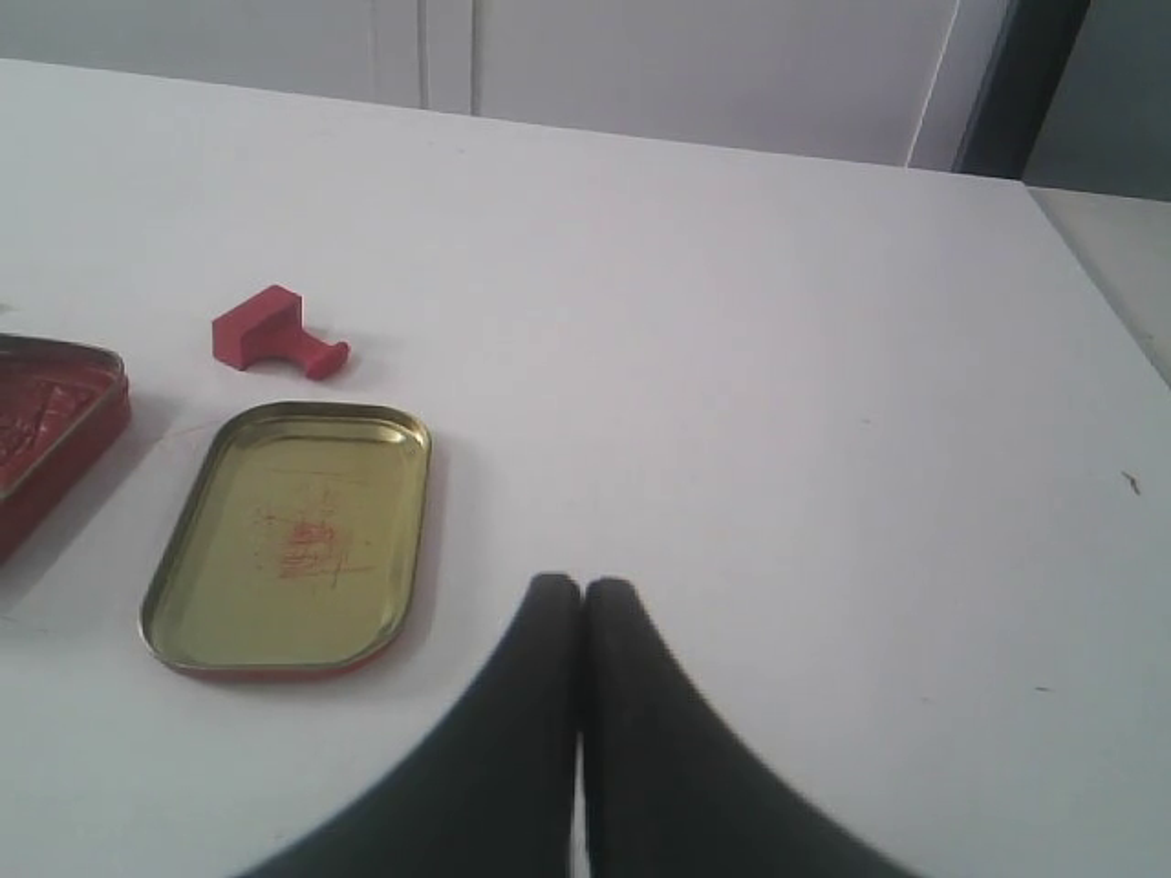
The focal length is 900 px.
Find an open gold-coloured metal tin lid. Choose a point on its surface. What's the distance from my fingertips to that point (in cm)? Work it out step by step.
Where the fingertips would meet: pixel (595, 650), depth ≈ 12.0 cm
Open gold-coloured metal tin lid: pixel (291, 535), depth ≈ 34.6 cm
Forward = object depth - fingertip depth = 34.6 - 12.0 = 22.6 cm
Right of the fingertips ≈ -11.3 cm
Down from the fingertips ≈ 1.9 cm
Total distance = √(forward² + right² + down²) = √(22.6² + (-11.3)² + 1.9²) = 25.3 cm
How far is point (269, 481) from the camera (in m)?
0.368
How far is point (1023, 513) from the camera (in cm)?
38.5
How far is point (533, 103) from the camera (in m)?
0.759
